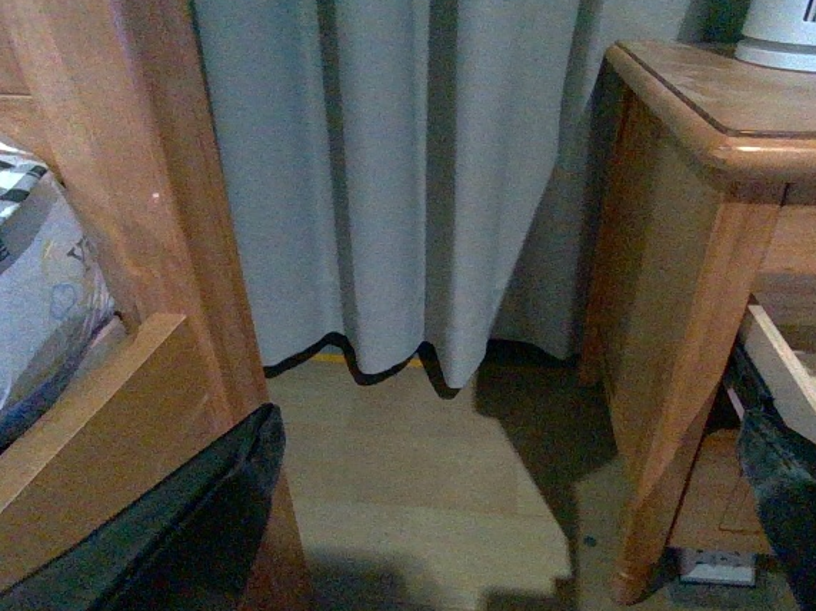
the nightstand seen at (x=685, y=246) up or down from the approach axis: Down.
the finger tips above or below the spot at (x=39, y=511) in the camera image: Above.
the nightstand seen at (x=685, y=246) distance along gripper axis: 31 cm.
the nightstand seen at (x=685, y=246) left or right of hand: Right.
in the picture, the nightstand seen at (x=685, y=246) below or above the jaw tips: Above.
